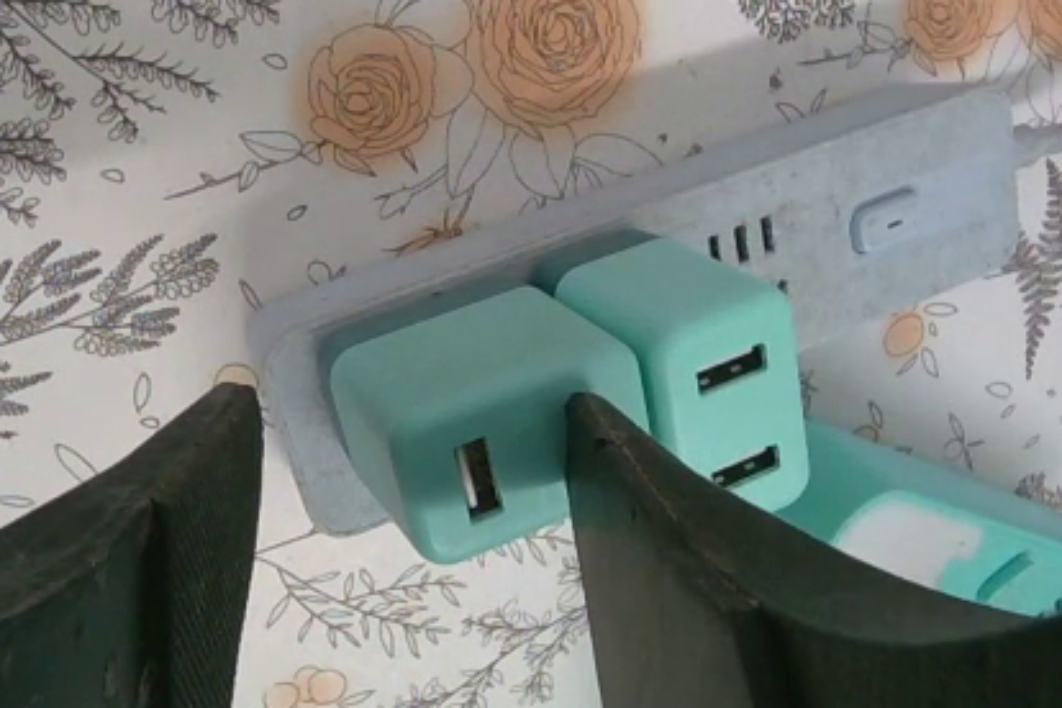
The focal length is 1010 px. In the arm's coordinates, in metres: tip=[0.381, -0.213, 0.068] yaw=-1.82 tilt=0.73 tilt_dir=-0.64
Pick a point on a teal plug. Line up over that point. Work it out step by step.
Teal plug: at (447, 404)
Spot straight below the gripper: (409, 410)
Error right in the picture: about 0.004 m
Error up in the picture: about 0.003 m
Picture right, in the arm's axes = (cos(yaw), sin(yaw)) = (cos(-1.82), sin(-1.82)) = (-0.247, -0.969)
Picture up, in the arm's axes = (-sin(yaw), cos(yaw)) = (0.969, -0.247)
Move = error right * picture right + error up * picture up = 0.004 * (-0.247, -0.969) + 0.003 * (0.969, -0.247) = (0.002, -0.005) m
New position = tip + move = (0.381, -0.213) + (0.002, -0.005) = (0.383, -0.218) m
Length of the move = sqrt(0.002^2 + (-0.005)^2) = 0.005 m
Lined up to begin with (within 0.02 m)? 0.005 < 0.02, so yes
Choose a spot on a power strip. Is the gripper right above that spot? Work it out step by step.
Power strip: at (876, 203)
Spot straight below the gripper: (409, 410)
Error right in the picture: about 0.117 m
Error up in the picture: about 0.022 m
Picture right, in the arm's axes = (cos(yaw), sin(yaw)) = (cos(-1.82), sin(-1.82)) = (-0.247, -0.969)
Picture up, in the arm's axes = (-sin(yaw), cos(yaw)) = (0.969, -0.247)
Move = error right * picture right + error up * picture up = 0.117 * (-0.247, -0.969) + 0.022 * (0.969, -0.247) = (-0.008, -0.119) m
New position = tip + move = (0.381, -0.213) + (-0.008, -0.119) = (0.373, -0.332) m
Length of the move = sqrt((-0.008)^2 + (-0.119)^2) = 0.119 m
Lined up (within 0.02 m)? 0.119 >= 0.02, so no
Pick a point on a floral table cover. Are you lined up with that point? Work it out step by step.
Floral table cover: at (65, 14)
Spot straight below the gripper: (409, 410)
Error right in the picture: about -0.045 m
Error up in the picture: about 0.060 m
Picture right, in the arm's axes = (cos(yaw), sin(yaw)) = (cos(-1.82), sin(-1.82)) = (-0.247, -0.969)
Picture up, in the arm's axes = (-sin(yaw), cos(yaw)) = (0.969, -0.247)
Move = error right * picture right + error up * picture up = -0.045 * (-0.247, -0.969) + 0.060 * (0.969, -0.247) = (0.069, 0.029) m
New position = tip + move = (0.381, -0.213) + (0.069, 0.029) = (0.450, -0.184) m
Length of the move = sqrt(0.069^2 + 0.029^2) = 0.075 m
Lined up (within 0.02 m)? 0.075 >= 0.02, so no
